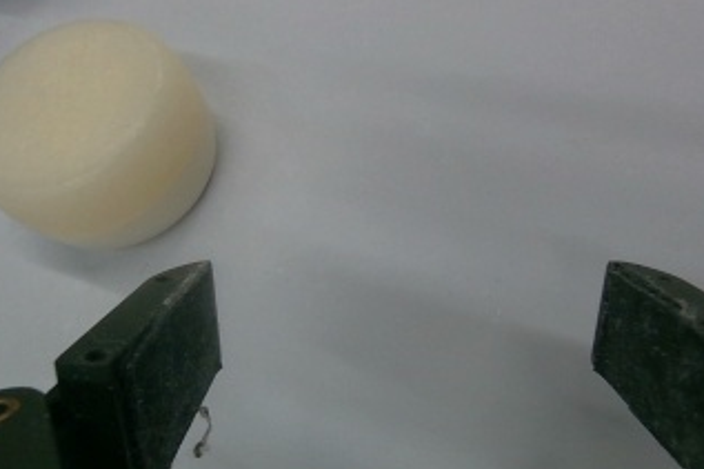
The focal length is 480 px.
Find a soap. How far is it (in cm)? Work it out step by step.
Position in the image: (89, 132)
Endpoints: (3, 62), (188, 211)
Apparent size = √((188 - 3)² + (211 - 62)²) = 238 px
True size ≈ 6.7 cm
Depth = focal length × true size / apparent size = 480 × 6.7 / 238 = 13.5 cm
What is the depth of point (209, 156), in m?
0.146
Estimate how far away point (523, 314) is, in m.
0.121
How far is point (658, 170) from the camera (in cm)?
12.9
